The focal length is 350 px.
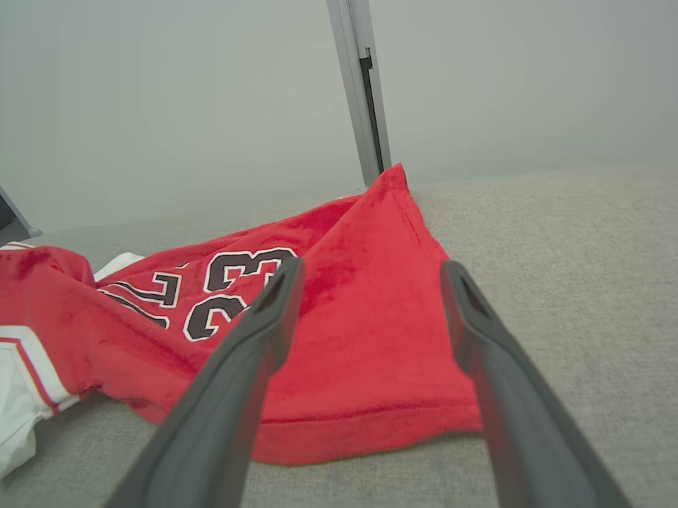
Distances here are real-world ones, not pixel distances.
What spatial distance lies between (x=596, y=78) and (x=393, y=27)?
35.0 centimetres

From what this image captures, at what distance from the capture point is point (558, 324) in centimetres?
19.2

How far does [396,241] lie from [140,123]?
2.344 feet

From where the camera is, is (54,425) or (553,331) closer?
(553,331)

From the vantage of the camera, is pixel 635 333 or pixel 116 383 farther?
pixel 116 383

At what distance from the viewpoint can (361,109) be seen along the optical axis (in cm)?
64.1

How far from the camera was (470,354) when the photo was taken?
8.0 cm

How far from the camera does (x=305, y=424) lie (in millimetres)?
173

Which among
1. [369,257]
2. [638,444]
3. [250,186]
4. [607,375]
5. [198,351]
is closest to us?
[638,444]

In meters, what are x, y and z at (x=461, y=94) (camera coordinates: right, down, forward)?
(0.216, -0.284, 0.585)

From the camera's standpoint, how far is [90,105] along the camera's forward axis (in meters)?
0.756

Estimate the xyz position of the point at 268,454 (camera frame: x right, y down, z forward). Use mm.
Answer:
(-35, 99, 174)

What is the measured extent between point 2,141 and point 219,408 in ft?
3.805

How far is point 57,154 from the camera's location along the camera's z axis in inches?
33.54

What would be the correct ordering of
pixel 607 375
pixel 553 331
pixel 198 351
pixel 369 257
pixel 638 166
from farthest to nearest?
1. pixel 638 166
2. pixel 369 257
3. pixel 198 351
4. pixel 553 331
5. pixel 607 375

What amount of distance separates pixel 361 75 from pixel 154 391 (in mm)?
591

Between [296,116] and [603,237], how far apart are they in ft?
1.883

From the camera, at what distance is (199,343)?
0.239 metres

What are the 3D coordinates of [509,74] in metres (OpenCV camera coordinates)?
(0.288, -0.306, 0.549)

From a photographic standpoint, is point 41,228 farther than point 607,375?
Yes

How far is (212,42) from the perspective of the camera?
2.066 ft

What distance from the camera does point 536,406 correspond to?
6.0cm

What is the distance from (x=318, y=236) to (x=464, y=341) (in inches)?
9.23
